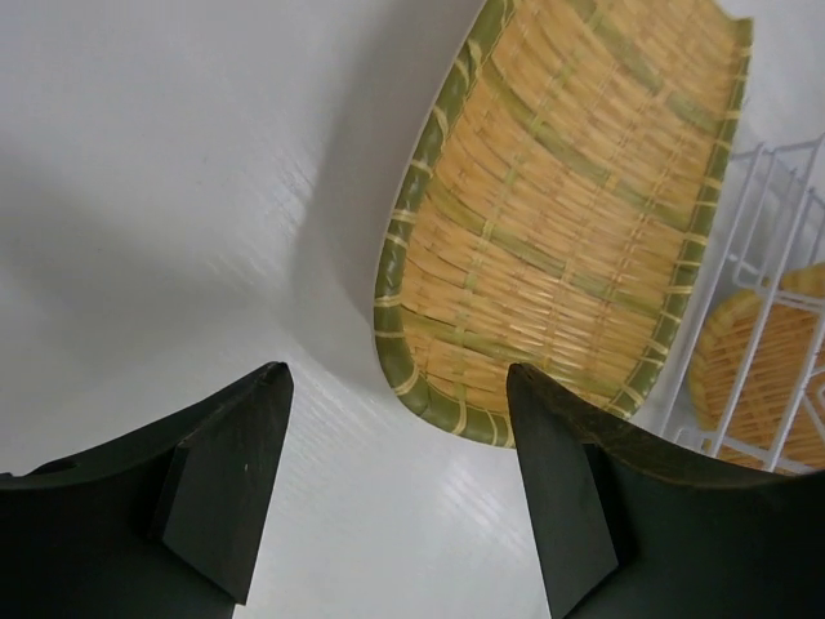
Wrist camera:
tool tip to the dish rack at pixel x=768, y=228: 32 centimetres
